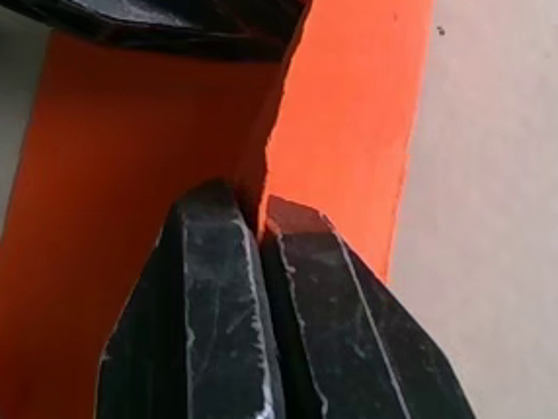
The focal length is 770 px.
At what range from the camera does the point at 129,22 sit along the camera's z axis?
123 millimetres

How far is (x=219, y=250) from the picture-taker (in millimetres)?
75

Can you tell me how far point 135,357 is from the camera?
0.067 metres

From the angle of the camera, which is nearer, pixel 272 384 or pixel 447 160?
pixel 272 384

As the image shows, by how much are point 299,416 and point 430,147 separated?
0.317 ft

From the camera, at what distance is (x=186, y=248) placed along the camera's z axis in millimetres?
75

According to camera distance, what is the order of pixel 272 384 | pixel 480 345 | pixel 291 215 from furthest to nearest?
pixel 480 345 → pixel 291 215 → pixel 272 384

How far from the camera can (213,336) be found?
0.215 ft

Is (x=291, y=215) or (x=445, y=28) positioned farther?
(x=445, y=28)

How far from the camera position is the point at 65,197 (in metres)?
0.143

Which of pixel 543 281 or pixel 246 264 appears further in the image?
pixel 543 281

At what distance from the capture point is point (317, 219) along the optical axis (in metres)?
0.084

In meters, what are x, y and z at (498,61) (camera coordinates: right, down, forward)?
(0.043, -0.029, 0.154)

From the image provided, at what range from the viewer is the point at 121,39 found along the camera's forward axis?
0.425 feet

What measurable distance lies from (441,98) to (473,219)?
24 mm

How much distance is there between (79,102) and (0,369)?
54 mm

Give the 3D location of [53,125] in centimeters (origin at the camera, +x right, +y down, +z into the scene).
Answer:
(-4.5, -1.6, 14.7)

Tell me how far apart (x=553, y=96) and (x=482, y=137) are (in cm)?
1.6

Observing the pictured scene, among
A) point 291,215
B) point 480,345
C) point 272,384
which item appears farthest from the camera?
point 480,345

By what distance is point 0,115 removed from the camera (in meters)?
0.149

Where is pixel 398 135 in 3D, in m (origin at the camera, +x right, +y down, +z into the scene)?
(0.022, -0.014, 0.147)

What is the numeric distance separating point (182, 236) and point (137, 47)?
0.218 feet
